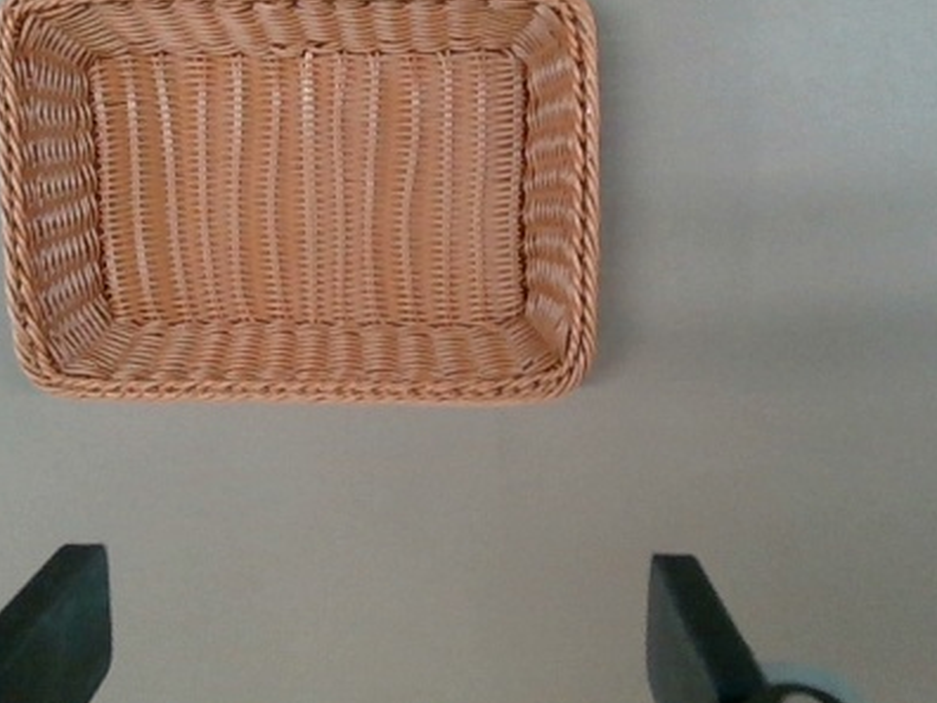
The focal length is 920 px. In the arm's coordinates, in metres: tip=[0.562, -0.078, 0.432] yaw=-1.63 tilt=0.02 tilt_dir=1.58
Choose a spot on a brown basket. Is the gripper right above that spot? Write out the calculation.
Brown basket: pixel (285, 185)
Spot straight below the gripper: (437, 293)
Offset right in the picture ~ -0.095 m
Offset up in the picture ~ 0.071 m
Picture right, in the arm's axes = (cos(yaw), sin(yaw)) = (cos(-1.63), sin(-1.63)) = (-0.059, -0.998)
Picture up, in the arm's axes = (-sin(yaw), cos(yaw)) = (0.998, -0.059)
Move = offset right * picture right + offset up * picture up = -0.095 * (-0.059, -0.998) + 0.071 * (0.998, -0.059) = (0.076, 0.091) m
Target = tip + move = (0.562, -0.078) + (0.076, 0.091) = (0.638, 0.013) m
Length of the move = sqrt(0.076**2 + 0.091**2) = 0.119 m
Lined up (within 0.02 m)? 0.119 >= 0.02, so no
